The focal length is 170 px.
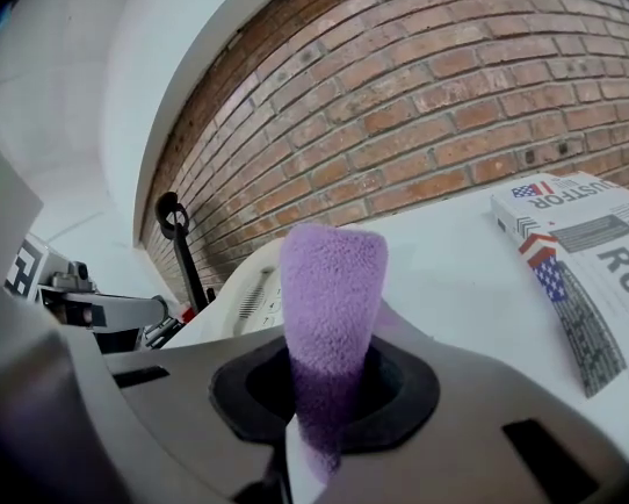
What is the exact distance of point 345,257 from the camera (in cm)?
6.1

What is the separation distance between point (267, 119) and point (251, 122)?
66mm

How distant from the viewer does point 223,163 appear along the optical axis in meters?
0.562

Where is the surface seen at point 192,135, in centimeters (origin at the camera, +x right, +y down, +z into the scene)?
(-52.8, -47.3, 56.9)

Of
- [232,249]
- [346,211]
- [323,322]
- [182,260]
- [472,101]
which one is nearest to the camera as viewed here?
[323,322]

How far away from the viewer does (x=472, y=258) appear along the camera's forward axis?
15.6cm

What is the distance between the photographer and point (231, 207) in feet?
2.145

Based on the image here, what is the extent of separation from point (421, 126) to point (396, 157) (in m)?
0.088

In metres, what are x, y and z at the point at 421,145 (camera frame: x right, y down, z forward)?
(0.226, -0.222, 0.291)

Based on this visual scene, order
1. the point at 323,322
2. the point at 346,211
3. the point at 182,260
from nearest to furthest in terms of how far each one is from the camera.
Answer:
the point at 323,322 → the point at 346,211 → the point at 182,260

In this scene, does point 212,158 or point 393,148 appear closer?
point 393,148

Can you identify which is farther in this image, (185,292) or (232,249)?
(185,292)

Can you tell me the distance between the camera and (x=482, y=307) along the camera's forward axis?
11.0 cm

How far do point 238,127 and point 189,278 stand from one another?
0.535m

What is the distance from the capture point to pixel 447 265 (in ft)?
0.567

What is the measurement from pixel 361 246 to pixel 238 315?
17.6 centimetres

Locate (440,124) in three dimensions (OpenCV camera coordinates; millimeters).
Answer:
(255, -256, 251)

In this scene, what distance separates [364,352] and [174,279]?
2364mm

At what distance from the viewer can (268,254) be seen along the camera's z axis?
24.0 cm

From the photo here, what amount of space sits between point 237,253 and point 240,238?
105 millimetres

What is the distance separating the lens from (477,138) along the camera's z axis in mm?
227

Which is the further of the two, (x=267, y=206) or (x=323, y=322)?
(x=267, y=206)

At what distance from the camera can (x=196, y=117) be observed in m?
0.514
